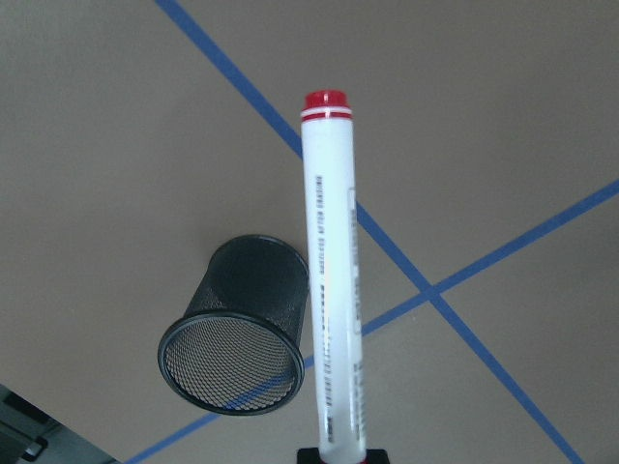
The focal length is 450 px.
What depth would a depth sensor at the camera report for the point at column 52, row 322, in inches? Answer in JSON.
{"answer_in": 16.5}
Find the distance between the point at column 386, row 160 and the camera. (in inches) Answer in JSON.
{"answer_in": 12.3}
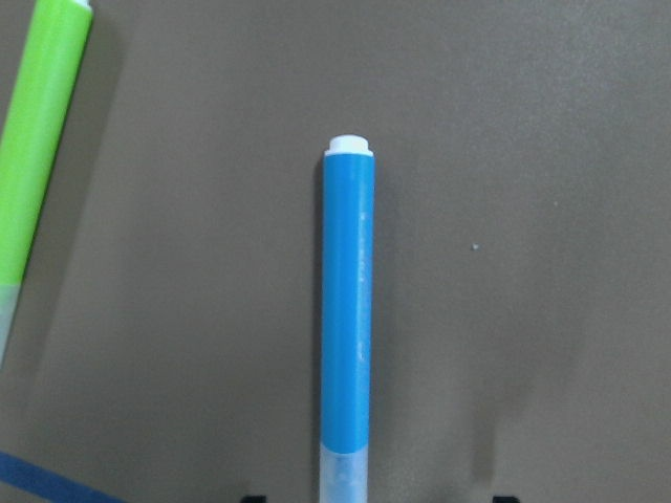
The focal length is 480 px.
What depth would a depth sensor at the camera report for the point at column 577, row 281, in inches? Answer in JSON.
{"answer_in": 6.2}
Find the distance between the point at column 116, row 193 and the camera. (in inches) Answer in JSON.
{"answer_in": 6.3}
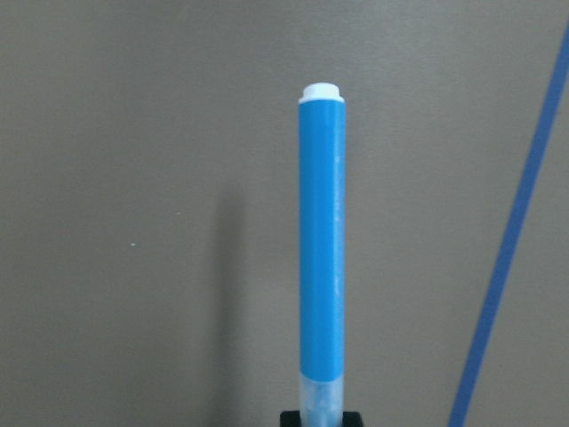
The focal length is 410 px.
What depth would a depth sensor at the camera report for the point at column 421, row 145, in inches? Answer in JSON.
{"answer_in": 9.2}
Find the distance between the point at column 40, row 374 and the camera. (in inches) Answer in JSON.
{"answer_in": 8.5}
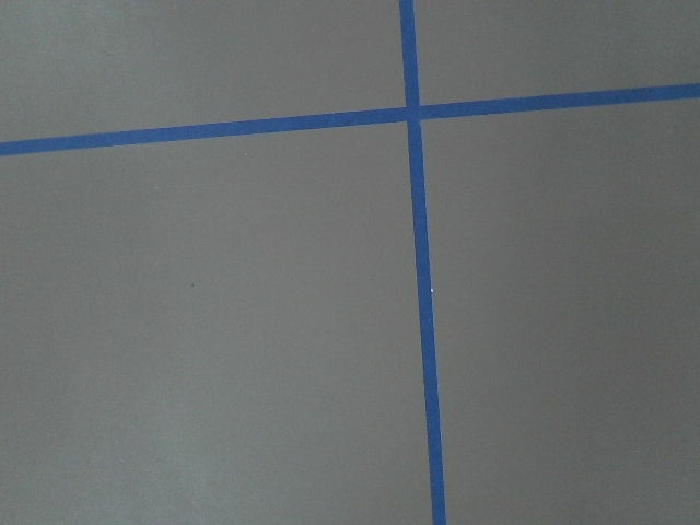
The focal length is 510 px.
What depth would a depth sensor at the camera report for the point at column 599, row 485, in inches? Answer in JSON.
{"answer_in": 14.7}
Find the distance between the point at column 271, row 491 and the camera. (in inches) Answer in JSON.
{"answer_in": 15.2}
